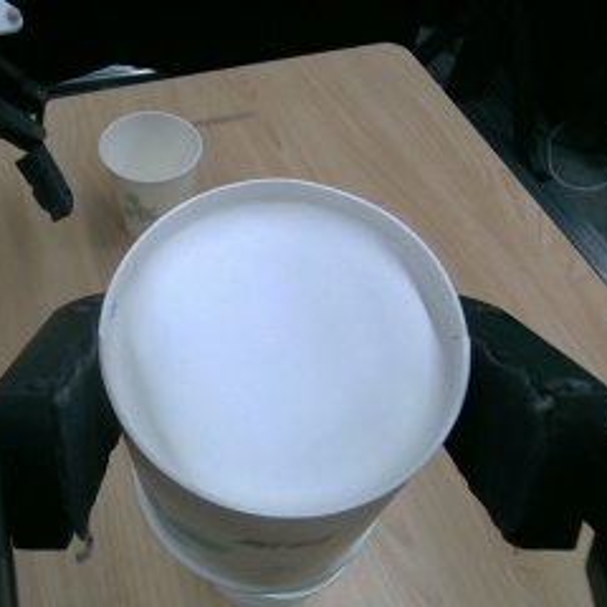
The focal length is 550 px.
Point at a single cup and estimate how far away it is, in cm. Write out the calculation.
Position in the image: (150, 160)
Opposite edges: (114, 182), (204, 147)
Size in pixels = sqrt((204 - 114)^2 + (182 - 147)^2) = 97 px
Physical size: about 7.0 cm
Depth = focal length * physical size / size in pixels = 550 * 7.0 / 97 = 39.7 cm
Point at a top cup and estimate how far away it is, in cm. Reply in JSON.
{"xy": [284, 380], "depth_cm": 8.4}
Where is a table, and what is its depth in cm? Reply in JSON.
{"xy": [302, 115], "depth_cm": 53.0}
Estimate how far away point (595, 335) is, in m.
0.41
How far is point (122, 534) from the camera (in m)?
0.32
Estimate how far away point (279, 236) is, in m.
0.10
